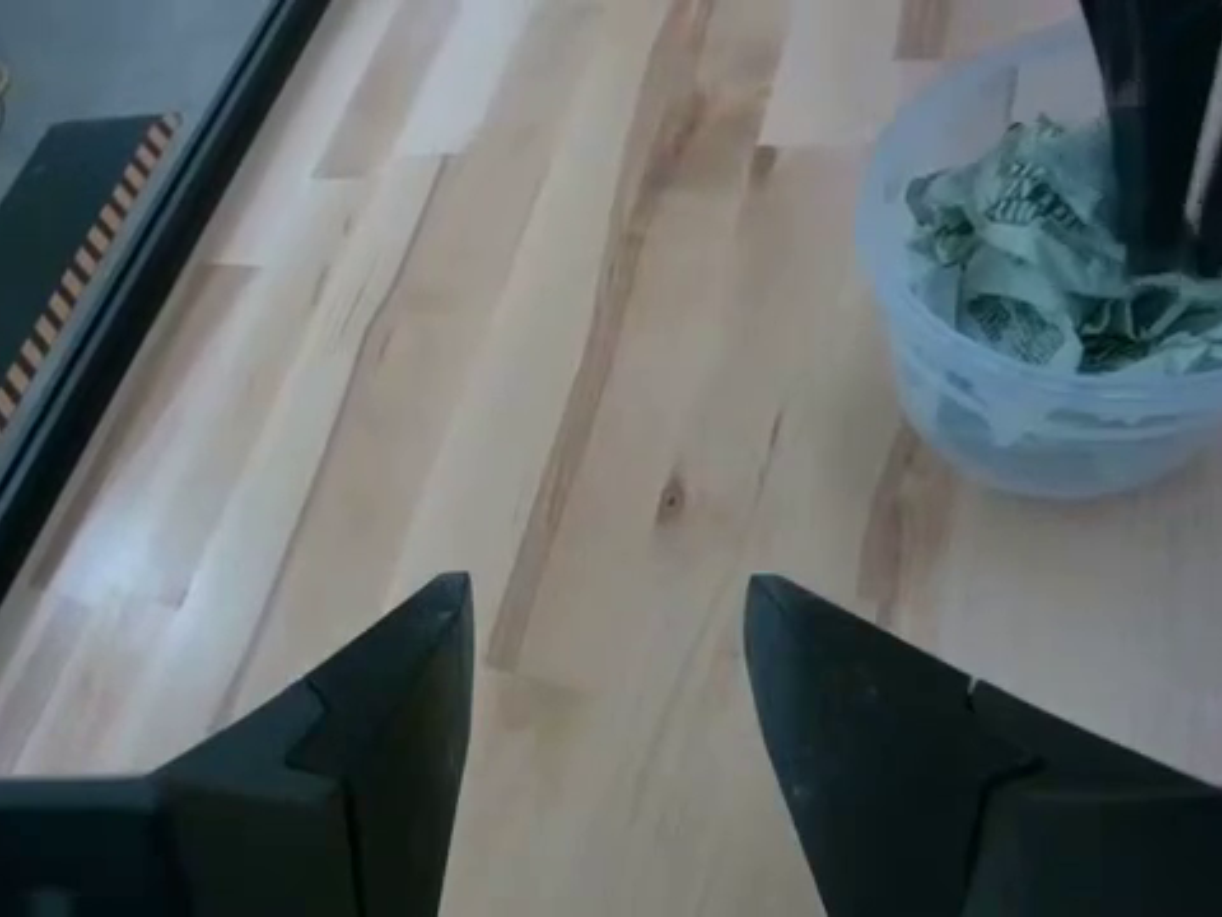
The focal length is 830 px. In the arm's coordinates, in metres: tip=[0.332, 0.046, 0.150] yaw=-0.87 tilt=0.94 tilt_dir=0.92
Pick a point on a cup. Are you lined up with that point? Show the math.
Cup: pixel (1093, 304)
Going straight down, the gripper lands at: (726, 803)
Gap right in the picture: about 0.100 m
Gap up in the picture: about 0.088 m
Picture right, in the arm's axes = (cos(yaw), sin(yaw)) = (cos(-0.87), sin(-0.87)) = (0.645, -0.764)
Picture up, in the arm's axes = (-sin(yaw), cos(yaw)) = (0.764, 0.645)
Move = gap right * picture right + gap up * picture up = 0.100 * (0.645, -0.764) + 0.088 * (0.764, 0.645) = (0.132, -0.020) m
Target = tip + move = (0.332, 0.046) + (0.132, -0.020) = (0.464, 0.026) m
Length of the move = sqrt(0.132^2 + (-0.020)^2) = 0.134 m
Lined up (within 0.02 m)? 0.134 >= 0.02, so no
